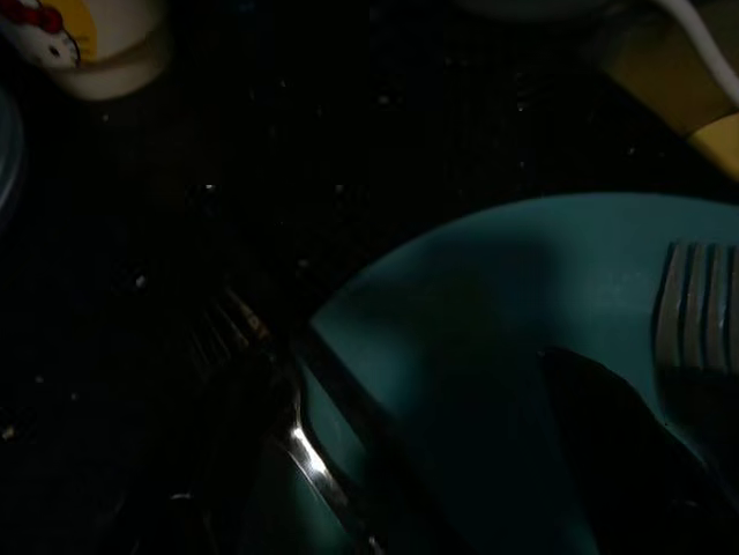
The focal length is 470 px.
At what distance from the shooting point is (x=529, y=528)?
10.3cm

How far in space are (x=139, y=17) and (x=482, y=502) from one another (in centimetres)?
25.5

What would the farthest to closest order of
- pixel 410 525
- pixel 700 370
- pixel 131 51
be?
1. pixel 131 51
2. pixel 700 370
3. pixel 410 525

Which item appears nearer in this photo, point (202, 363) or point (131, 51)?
point (202, 363)

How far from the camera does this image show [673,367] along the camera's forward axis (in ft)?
0.424

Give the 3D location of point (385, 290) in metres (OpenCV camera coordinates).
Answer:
(0.004, 0.004, 0.140)

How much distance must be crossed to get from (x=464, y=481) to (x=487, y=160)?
135 millimetres

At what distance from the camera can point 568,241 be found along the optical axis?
14.5 centimetres

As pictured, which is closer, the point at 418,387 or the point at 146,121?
the point at 418,387

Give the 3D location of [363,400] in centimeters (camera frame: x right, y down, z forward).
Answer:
(-0.2, 3.1, 12.0)

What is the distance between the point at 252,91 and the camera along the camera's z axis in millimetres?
235

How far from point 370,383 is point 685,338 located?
90 millimetres

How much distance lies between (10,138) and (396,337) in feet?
0.687

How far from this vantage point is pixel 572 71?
0.223 meters

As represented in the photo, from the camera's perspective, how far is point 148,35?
23.4 centimetres

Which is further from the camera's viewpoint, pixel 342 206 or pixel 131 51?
pixel 131 51

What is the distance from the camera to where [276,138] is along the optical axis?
0.703ft

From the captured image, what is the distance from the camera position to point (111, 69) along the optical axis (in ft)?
0.763

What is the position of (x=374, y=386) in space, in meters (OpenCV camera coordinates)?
(0.000, 0.030, 0.130)

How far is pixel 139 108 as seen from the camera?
0.775 ft

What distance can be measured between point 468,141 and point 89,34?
183 millimetres

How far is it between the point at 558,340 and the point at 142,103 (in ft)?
0.741

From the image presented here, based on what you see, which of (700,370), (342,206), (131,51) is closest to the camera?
(700,370)
